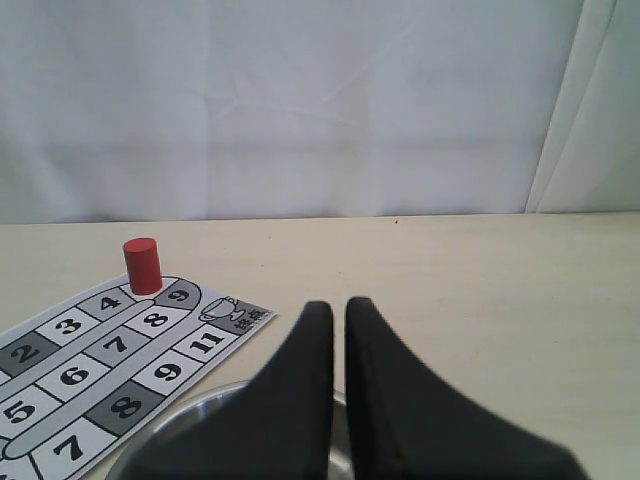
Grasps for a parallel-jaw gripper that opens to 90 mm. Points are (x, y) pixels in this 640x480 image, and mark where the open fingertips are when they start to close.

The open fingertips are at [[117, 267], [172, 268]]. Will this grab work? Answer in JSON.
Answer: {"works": true}

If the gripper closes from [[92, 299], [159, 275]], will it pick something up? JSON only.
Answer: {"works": false, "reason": "slips"}

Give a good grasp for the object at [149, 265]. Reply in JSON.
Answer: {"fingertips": [[116, 274], [169, 264]]}

